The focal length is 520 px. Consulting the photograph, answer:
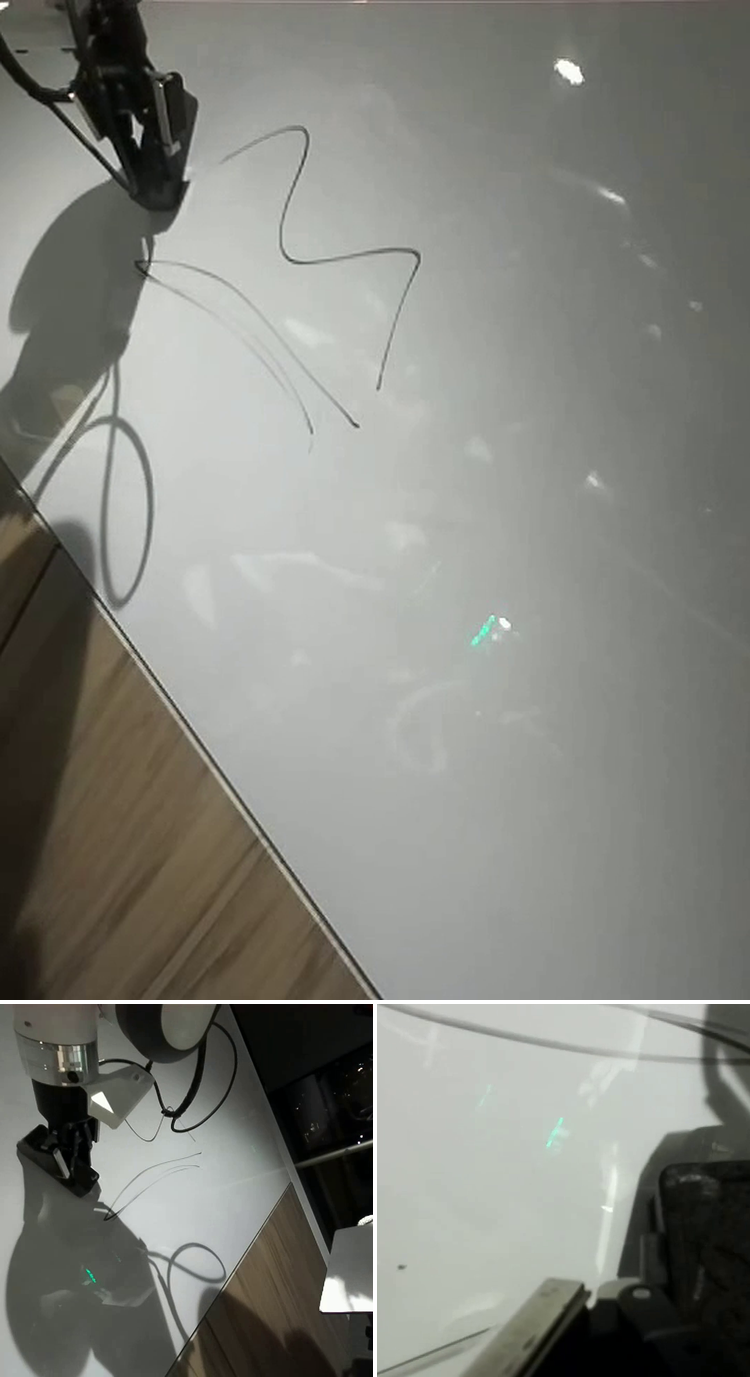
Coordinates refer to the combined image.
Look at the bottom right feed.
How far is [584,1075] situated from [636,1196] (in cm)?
5.3

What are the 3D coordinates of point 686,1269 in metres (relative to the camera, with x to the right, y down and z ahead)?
(0.033, 0.022, 0.137)

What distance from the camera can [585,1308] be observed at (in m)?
0.117

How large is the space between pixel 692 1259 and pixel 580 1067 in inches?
4.01

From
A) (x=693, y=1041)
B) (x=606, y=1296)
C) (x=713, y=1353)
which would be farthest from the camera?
(x=693, y=1041)

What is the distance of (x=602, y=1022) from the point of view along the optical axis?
21.2cm

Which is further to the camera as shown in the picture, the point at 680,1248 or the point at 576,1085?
the point at 576,1085

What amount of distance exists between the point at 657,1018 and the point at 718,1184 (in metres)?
0.096

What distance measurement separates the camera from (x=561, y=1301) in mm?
117

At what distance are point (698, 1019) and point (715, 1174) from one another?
92 mm

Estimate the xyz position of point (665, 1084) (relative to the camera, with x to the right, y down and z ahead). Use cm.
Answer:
(4.1, -4.2, 20.5)

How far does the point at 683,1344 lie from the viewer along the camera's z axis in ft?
0.304

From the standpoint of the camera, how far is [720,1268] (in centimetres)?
13.6

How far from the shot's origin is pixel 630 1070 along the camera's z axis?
0.680 feet

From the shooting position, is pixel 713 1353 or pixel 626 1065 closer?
pixel 713 1353

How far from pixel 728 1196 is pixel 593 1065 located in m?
0.091

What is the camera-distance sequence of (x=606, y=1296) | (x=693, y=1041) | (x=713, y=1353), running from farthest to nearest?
(x=693, y=1041), (x=606, y=1296), (x=713, y=1353)

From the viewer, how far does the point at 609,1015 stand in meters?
0.212

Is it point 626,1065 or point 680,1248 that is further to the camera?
point 626,1065

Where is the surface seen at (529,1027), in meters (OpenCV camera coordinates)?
(-0.013, -0.065, 0.215)

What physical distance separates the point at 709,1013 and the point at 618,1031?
0.125 feet

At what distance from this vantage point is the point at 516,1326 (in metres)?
0.110

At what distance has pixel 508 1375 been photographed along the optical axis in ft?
0.311
